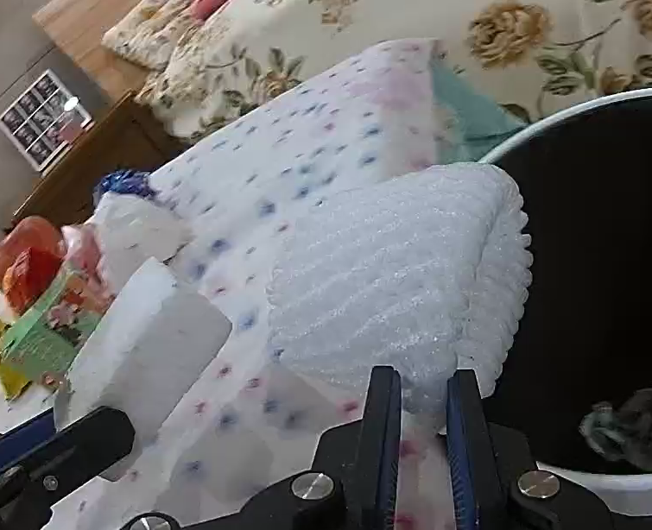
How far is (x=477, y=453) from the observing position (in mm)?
83

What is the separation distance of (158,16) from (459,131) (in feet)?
5.09

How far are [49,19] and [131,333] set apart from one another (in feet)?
5.86

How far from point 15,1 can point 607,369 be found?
200.2cm

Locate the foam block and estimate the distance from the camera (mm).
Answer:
(147, 336), 169 mm

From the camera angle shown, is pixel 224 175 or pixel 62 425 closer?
pixel 62 425

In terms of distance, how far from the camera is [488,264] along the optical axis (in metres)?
0.12

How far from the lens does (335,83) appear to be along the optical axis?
0.41 metres

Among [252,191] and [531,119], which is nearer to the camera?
[252,191]

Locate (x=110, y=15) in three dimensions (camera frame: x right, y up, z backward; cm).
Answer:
(-77.6, 83.4, -159.0)

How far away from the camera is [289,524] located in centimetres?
7.1

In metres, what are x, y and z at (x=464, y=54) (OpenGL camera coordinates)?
(0.227, 0.360, -0.835)

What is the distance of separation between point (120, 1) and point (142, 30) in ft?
0.68

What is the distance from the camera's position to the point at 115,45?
5.072 feet

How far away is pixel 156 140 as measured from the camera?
1.51 metres

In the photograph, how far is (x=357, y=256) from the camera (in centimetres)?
12.6

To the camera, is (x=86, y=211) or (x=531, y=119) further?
(x=86, y=211)

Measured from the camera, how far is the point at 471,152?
431mm

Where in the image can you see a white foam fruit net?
(397, 293)
